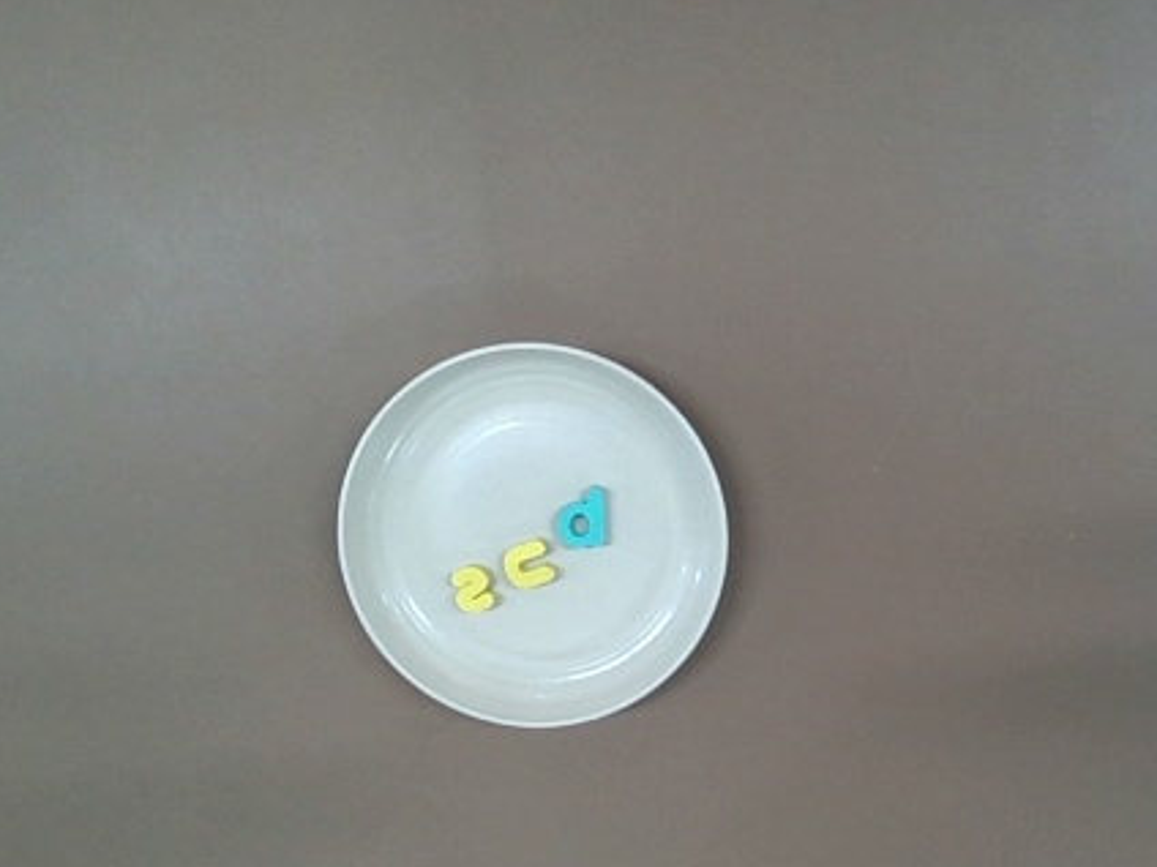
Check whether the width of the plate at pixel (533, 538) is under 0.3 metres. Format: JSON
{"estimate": true}
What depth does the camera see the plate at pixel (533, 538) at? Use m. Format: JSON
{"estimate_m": 0.555}
